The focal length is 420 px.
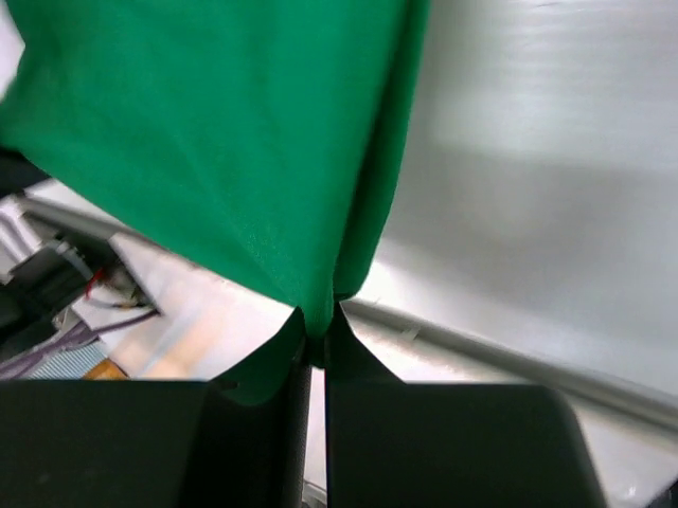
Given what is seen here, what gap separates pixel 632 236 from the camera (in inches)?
5.15

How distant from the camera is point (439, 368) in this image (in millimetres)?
230

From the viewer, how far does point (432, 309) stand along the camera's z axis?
0.681 feet

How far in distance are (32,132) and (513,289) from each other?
9.55 inches

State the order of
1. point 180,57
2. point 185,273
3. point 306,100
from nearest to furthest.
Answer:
point 306,100 → point 180,57 → point 185,273

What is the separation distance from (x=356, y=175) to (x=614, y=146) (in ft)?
0.257

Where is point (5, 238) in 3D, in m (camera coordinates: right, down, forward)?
(-0.508, -0.033, 0.624)

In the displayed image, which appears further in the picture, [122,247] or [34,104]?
[122,247]

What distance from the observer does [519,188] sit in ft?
0.462

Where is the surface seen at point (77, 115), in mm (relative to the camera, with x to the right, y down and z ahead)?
(-127, -70, 199)

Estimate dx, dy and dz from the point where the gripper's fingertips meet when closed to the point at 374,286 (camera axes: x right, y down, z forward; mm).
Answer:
(25, -3, 71)

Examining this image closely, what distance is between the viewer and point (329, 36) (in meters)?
0.131

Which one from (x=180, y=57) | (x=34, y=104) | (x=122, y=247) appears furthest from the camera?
(x=122, y=247)

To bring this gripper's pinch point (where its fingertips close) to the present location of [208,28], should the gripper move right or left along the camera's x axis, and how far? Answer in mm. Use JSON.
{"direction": "left", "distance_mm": 43}

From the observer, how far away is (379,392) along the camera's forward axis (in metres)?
0.033

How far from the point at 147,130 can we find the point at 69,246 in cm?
32.3

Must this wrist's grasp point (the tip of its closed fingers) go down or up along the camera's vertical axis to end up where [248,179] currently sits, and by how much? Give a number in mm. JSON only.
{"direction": "up", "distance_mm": 49}

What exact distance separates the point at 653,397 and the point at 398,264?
11.9 centimetres

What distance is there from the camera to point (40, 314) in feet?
1.279

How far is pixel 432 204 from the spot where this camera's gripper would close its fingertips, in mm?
60

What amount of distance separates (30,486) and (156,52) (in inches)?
7.24

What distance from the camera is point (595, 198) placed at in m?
0.129

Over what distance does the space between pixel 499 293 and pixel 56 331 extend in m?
0.424

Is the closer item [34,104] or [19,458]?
[19,458]

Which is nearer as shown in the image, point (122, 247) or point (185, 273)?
point (185, 273)

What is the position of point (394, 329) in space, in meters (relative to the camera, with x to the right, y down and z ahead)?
(0.031, 0.039, 0.236)

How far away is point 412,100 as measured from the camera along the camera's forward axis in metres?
0.137
